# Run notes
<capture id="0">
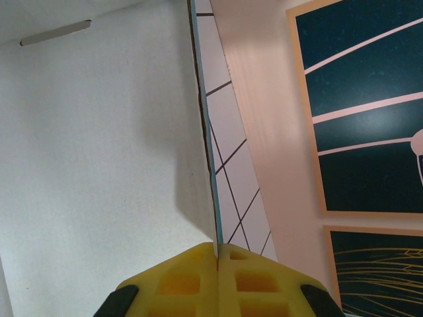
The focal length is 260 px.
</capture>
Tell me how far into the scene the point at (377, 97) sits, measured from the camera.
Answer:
Around 0.339 m.
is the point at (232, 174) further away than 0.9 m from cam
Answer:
no
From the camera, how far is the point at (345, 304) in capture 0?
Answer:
It's 0.520 m away.
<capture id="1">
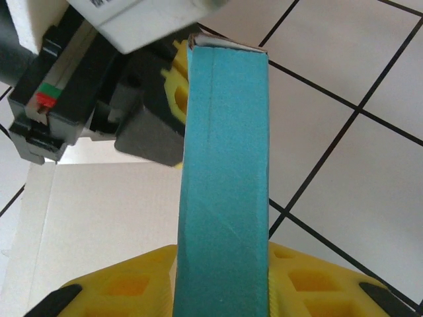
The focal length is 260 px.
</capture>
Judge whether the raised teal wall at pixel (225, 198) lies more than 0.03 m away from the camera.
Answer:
yes
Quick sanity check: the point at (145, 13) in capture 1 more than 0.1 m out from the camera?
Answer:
no
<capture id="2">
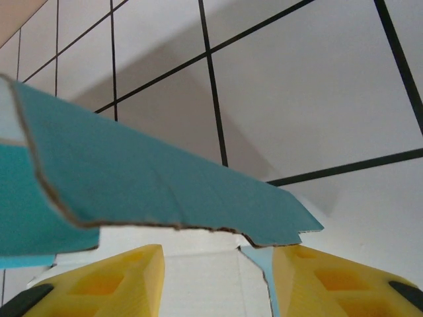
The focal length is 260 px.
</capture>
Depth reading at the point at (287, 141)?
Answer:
Around 0.144 m.
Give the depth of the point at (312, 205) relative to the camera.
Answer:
That's 0.133 m.
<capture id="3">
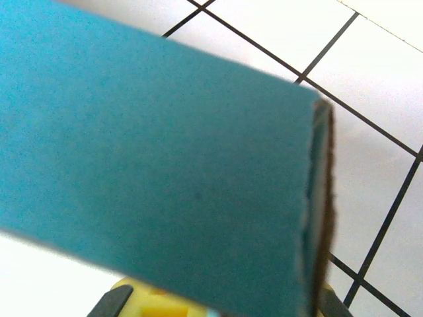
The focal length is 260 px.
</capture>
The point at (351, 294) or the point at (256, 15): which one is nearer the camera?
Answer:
The point at (351, 294) is in front.
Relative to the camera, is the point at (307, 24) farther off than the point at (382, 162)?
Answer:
yes
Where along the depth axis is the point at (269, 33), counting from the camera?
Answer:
Looks like 0.209 m.
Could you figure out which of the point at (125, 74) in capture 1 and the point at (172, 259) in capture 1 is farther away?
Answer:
Looks like the point at (125, 74) in capture 1.
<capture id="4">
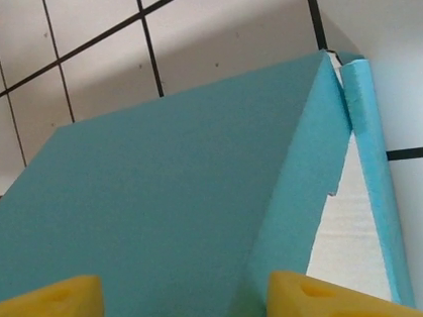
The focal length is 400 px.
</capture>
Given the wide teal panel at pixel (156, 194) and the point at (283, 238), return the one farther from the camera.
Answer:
That's the wide teal panel at pixel (156, 194).
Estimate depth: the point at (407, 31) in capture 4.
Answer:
0.152 m, roughly.
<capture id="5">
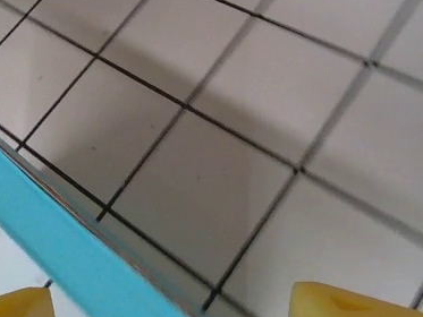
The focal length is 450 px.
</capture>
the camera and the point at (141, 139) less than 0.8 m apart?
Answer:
yes
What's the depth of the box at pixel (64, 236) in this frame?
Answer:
Close to 0.186 m.
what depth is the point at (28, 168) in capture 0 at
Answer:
Depth: 0.125 m.
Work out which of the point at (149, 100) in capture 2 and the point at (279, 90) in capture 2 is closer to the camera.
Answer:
The point at (279, 90) in capture 2 sits closer.
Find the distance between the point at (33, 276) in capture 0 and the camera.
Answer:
It's 0.130 m away.
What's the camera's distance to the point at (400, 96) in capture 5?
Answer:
I'd say 0.332 m.
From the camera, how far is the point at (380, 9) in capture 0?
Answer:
Around 0.300 m.
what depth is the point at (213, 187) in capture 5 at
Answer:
Estimated at 0.324 m.
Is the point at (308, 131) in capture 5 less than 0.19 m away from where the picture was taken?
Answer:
no
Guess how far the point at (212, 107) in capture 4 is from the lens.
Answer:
0.198 m or so.
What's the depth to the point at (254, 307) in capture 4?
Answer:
I'd estimate 0.114 m.
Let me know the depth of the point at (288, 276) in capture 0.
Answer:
Roughly 0.066 m from the viewpoint.
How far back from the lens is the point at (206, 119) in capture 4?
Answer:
Looks like 0.193 m.
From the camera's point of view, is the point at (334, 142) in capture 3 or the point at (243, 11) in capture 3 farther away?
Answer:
The point at (243, 11) in capture 3 is further.
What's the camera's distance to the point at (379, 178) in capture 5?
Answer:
About 0.312 m.
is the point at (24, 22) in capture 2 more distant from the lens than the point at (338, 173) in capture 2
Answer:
yes
